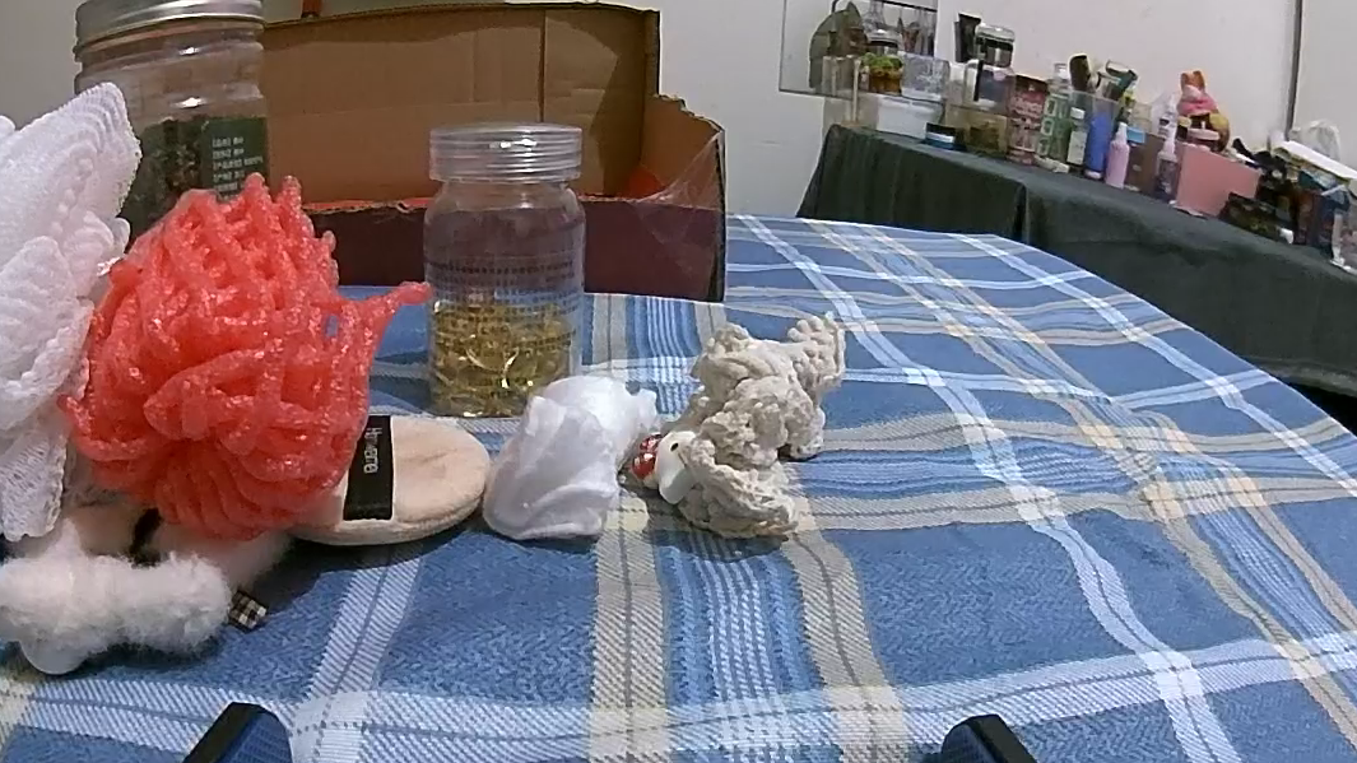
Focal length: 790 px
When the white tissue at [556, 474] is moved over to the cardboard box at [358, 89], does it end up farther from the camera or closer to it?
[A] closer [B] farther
[B] farther
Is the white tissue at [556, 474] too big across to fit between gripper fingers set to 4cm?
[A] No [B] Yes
[A] No
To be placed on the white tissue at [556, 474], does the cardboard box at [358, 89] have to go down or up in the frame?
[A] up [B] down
[B] down
